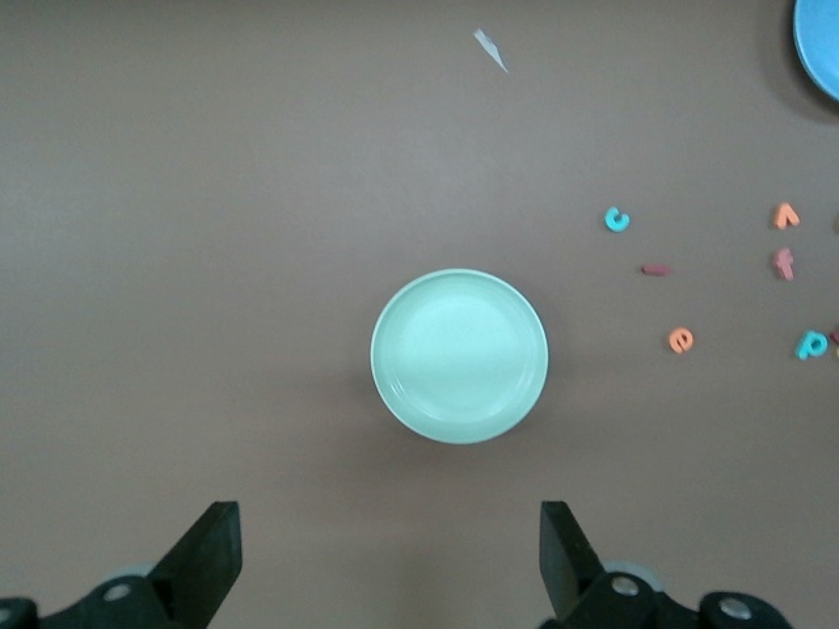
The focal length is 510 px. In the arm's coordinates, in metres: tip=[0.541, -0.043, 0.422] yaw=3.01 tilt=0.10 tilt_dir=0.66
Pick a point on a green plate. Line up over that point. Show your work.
Green plate: pixel (459, 355)
Going straight down, the gripper lands at: (441, 316)
Error right in the image ≈ 0.021 m
Error up in the image ≈ -0.046 m
Image right, in the arm's axes = (cos(yaw), sin(yaw)) = (cos(3.01), sin(3.01)) = (-0.991, 0.131)
Image up, in the arm's axes = (-sin(yaw), cos(yaw)) = (-0.131, -0.991)
Move = error right · image right + error up · image up = 0.021 · (-0.991, 0.131) + (-0.046) · (-0.131, -0.991) = (-0.015, 0.048) m
New position = tip + move = (0.541, -0.043) + (-0.015, 0.048) = (0.526, 0.005) m
Distance to move = √((-0.015)² + 0.048²) = 0.050 m
Lined up to begin with (within 0.02 m)? 0.050 ≥ 0.02, so no
